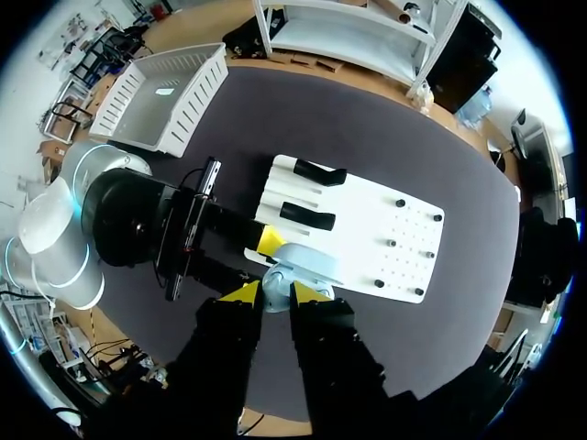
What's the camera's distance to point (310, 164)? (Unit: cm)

About 25.0 cm

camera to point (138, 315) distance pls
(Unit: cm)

About 28.0 cm

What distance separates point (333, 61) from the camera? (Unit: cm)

About 107.8 cm

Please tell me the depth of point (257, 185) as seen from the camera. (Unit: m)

About 0.286 m

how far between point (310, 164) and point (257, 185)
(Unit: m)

About 0.086 m

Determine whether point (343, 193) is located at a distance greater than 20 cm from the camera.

Yep

